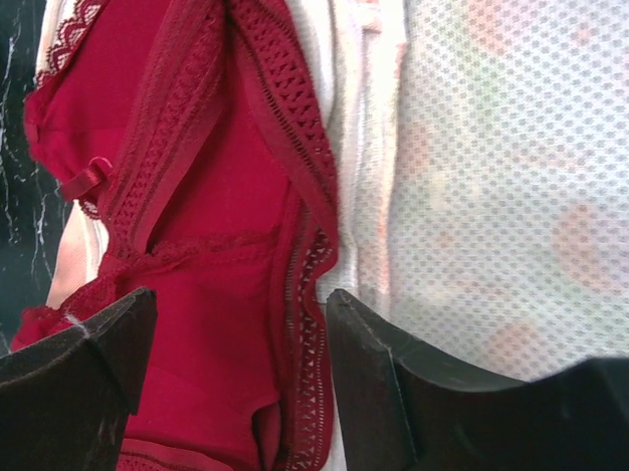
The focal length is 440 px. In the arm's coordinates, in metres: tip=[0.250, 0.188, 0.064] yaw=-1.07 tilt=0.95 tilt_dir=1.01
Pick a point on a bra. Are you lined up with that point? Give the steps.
Bra: at (181, 94)
Spot straight below the gripper: (253, 292)
Error right in the image ≈ -0.019 m
Error up in the image ≈ 0.069 m
Image right, in the arm's axes = (cos(yaw), sin(yaw)) = (cos(-1.07), sin(-1.07)) = (0.480, -0.877)
Image up, in the arm's axes = (-sin(yaw), cos(yaw)) = (0.877, 0.480)
Move = error right · image right + error up · image up = -0.019 · (0.480, -0.877) + 0.069 · (0.877, 0.480) = (0.051, 0.050) m
Goal = tip + move = (0.250, 0.188) + (0.051, 0.050) = (0.301, 0.238) m
Distance to move = √(0.051² + 0.050²) = 0.071 m
Lined up (within 0.02 m)? 0.071 ≥ 0.02, so no
